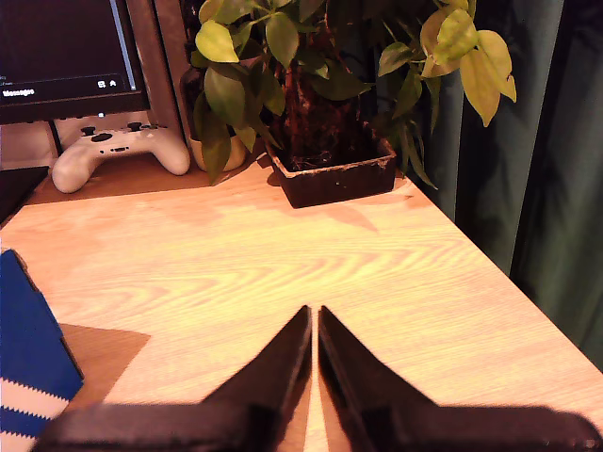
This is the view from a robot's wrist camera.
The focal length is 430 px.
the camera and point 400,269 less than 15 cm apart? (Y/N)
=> N
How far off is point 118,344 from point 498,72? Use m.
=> approximately 0.35 m
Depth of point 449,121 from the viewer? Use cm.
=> approximately 54 cm
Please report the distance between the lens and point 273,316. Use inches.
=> approximately 13 in
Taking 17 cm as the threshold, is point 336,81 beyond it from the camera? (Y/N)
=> Y
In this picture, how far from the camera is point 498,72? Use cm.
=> approximately 33 cm
